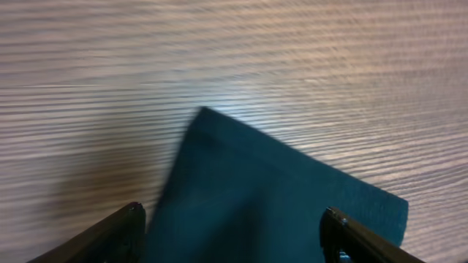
the dark fabric at (x=249, y=194) left/right from fingers	right 10 millimeters
end effector approach offset of the dark fabric at (x=249, y=194)	44 millimeters
